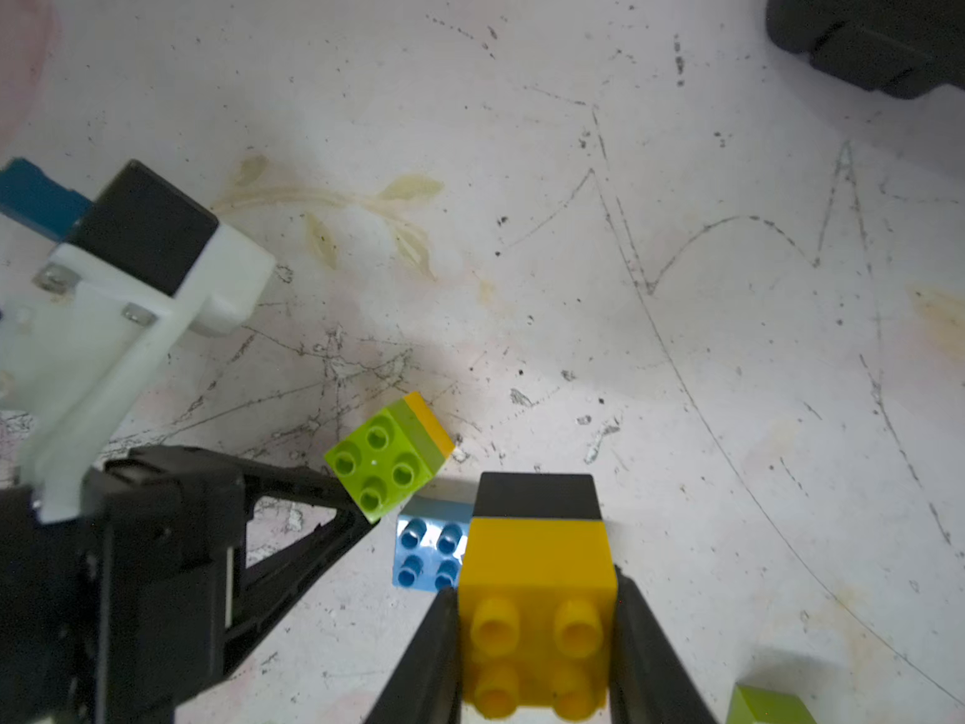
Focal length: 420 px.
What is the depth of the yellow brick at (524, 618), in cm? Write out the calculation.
Actual span ≈ 3.0 cm
Opposite edges: (460, 616), (612, 621)
Apparent span = √((612 − 460)² + (621 − 616)²) = 152 px
Depth = focal length × actual span / apparent span = 420 × 3.0 / 152 = 8.3 cm
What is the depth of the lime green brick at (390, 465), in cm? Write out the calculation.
Actual span ≈ 3.1 cm
Opposite edges: (361, 426), (411, 494)
Apparent span = √((411 − 361)² + (494 − 426)²) = 84 px
Depth = focal length × actual span / apparent span = 420 × 3.1 / 84 = 15.5 cm
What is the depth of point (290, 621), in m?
0.211
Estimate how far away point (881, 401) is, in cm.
18.8
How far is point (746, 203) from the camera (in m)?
0.183
